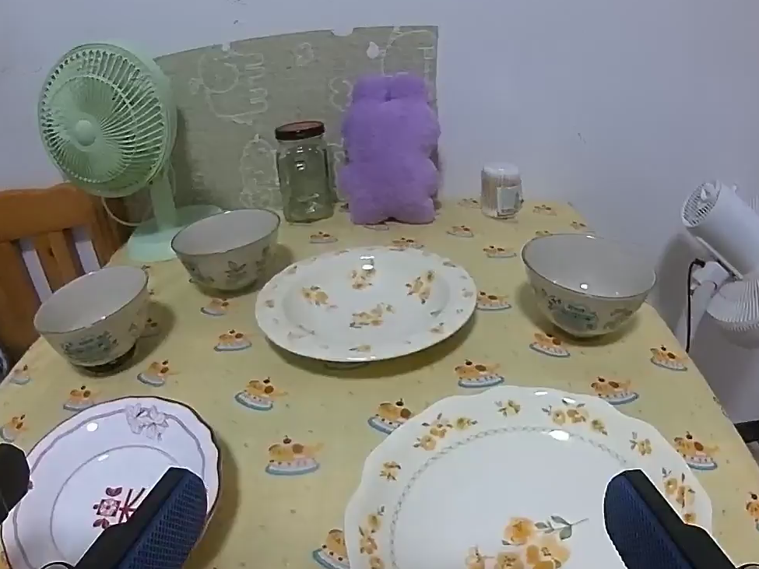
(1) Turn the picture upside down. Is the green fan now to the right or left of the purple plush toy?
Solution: right
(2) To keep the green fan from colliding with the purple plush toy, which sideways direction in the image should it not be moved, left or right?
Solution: right
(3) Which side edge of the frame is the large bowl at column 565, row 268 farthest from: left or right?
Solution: left
